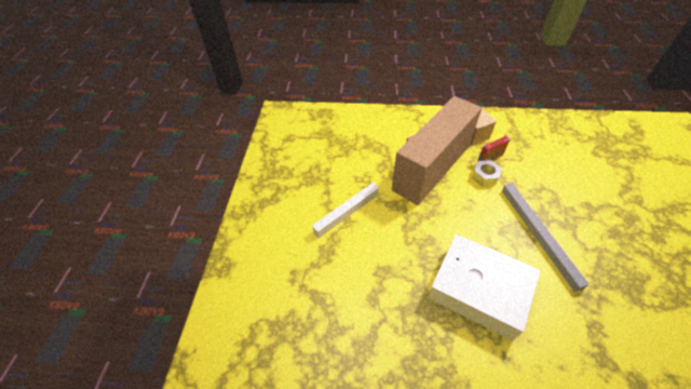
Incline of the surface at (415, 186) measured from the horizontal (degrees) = 90
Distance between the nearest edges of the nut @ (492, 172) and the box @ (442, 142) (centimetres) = 3.3
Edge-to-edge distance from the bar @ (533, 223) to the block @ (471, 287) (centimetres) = 4.7
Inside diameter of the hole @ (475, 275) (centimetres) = 2.0
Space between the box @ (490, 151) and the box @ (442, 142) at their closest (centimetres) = 2.8
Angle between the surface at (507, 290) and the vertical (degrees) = 90
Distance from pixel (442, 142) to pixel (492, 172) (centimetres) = 12.7
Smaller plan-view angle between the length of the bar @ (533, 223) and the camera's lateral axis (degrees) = 75
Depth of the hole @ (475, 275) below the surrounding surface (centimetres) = 0.6
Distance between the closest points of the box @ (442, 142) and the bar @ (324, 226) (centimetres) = 2.3
